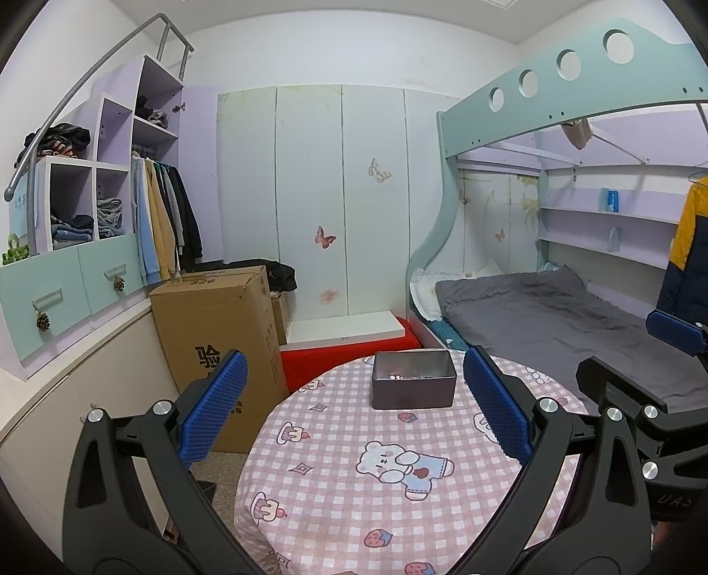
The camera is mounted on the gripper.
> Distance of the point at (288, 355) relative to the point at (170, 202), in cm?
Approximately 98.4 centimeters.
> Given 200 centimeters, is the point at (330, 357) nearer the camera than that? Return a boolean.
true
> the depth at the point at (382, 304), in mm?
Depth: 1732 millimeters.
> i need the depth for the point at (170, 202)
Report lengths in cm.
Close to 109.7 centimeters.
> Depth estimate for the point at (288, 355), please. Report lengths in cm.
The camera is 131.6 centimeters from the point at (288, 355).
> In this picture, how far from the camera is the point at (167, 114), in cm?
Around 109.9 centimeters.
